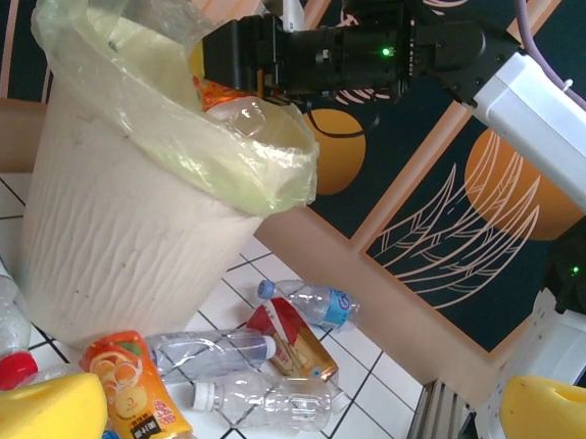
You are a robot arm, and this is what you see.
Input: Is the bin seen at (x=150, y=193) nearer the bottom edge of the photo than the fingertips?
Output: No
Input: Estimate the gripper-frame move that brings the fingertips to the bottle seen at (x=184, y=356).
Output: 5.5 inches to the left / 10.4 inches down / 12.2 inches forward
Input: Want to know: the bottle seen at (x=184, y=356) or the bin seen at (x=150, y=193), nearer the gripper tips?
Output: The bin
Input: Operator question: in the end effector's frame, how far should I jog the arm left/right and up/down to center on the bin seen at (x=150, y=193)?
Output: 4.9 inches to the left / 1.4 inches down
